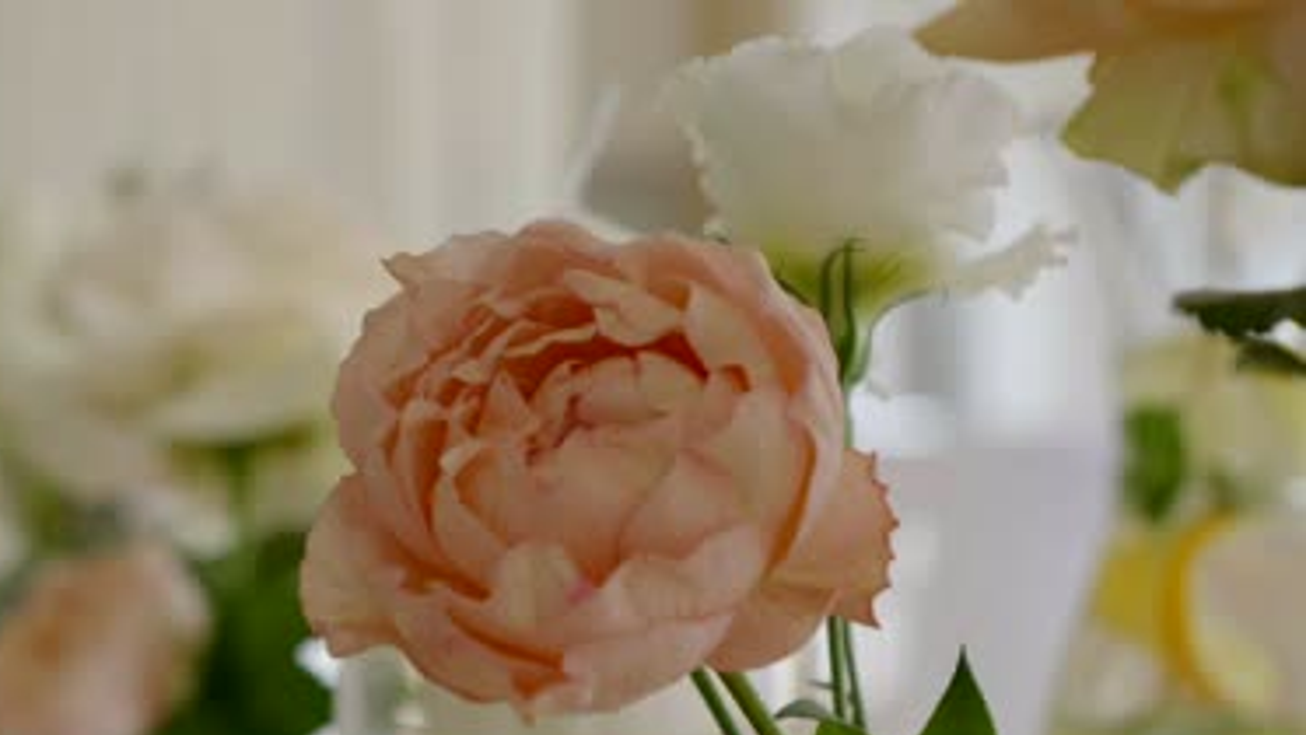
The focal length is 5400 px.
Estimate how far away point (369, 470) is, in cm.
78.7
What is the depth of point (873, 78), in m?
0.84
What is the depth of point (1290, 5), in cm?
85.5
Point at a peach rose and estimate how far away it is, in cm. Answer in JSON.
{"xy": [589, 474], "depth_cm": 77.5}
